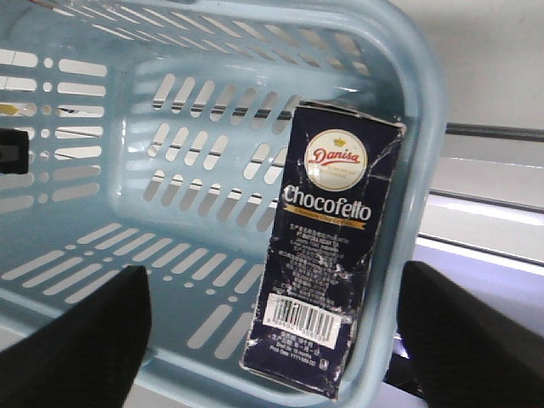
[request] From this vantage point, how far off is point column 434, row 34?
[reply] 30.0 cm
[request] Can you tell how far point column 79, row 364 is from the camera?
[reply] 8.0 cm
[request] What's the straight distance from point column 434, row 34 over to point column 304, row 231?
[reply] 20.9 cm
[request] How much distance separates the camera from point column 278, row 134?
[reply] 31.5 cm
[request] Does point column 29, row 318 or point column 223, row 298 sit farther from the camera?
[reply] Point column 223, row 298
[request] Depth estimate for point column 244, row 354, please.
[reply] 19.0 cm
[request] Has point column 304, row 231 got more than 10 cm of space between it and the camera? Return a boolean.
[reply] True
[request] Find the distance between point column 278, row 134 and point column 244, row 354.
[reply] 17.2 cm
